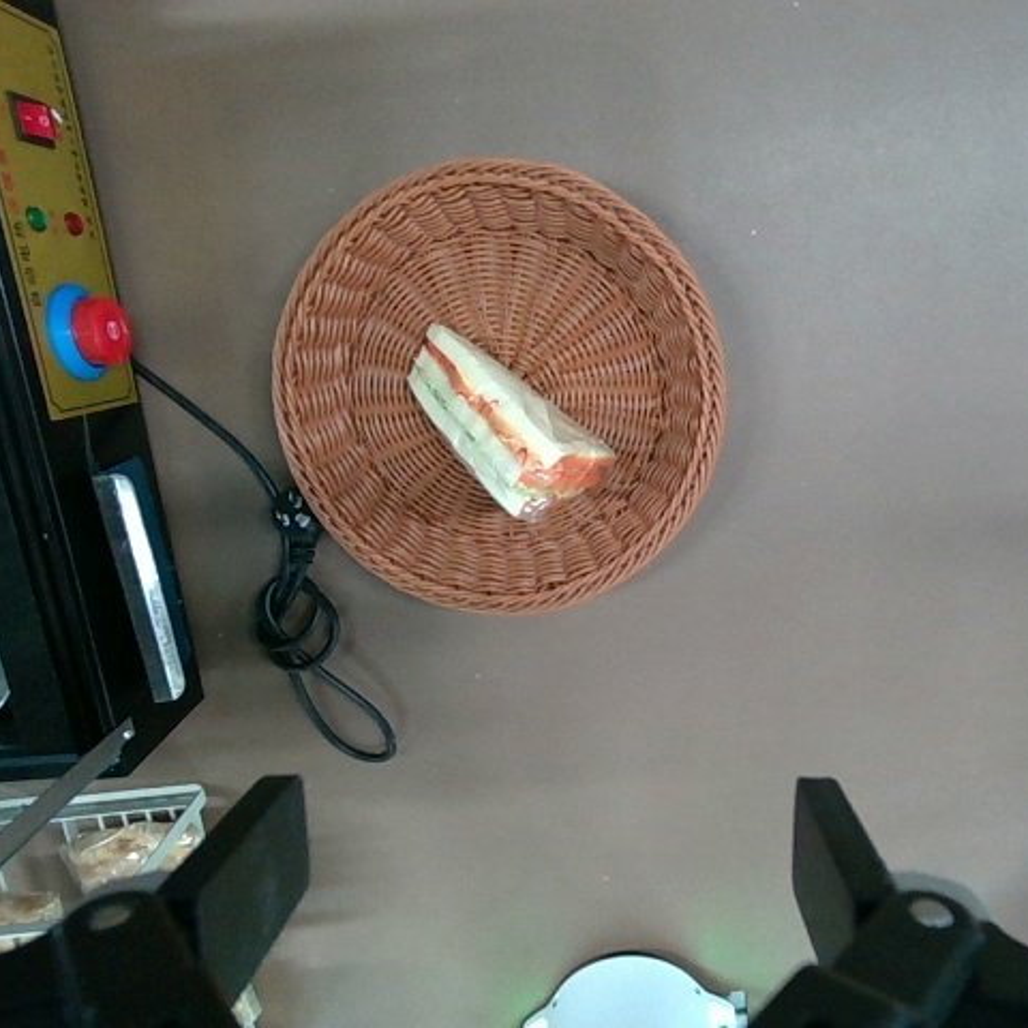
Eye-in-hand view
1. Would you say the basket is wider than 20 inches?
no
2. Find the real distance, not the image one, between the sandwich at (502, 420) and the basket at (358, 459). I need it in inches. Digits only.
5.6
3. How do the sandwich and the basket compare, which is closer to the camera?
sandwich
